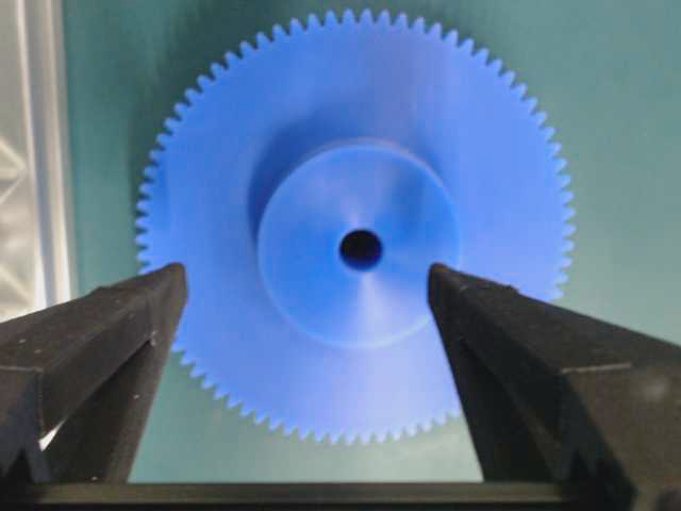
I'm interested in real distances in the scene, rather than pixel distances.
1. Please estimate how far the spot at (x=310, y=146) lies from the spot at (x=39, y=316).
Approximately 85 millimeters
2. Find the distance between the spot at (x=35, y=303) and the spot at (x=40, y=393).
Approximately 115 millimeters
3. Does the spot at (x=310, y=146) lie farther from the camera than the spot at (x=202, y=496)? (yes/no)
Yes
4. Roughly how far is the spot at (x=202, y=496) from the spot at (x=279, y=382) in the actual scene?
Approximately 121 millimeters
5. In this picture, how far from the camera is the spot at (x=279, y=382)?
Approximately 198 millimeters
